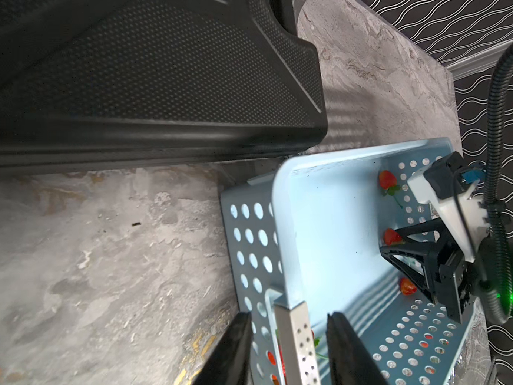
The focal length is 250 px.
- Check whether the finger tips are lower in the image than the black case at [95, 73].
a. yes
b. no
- a
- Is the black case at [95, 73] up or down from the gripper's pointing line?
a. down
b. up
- b
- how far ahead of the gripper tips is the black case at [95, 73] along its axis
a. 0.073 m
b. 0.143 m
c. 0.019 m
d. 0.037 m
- d
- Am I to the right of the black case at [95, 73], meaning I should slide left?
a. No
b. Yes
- b
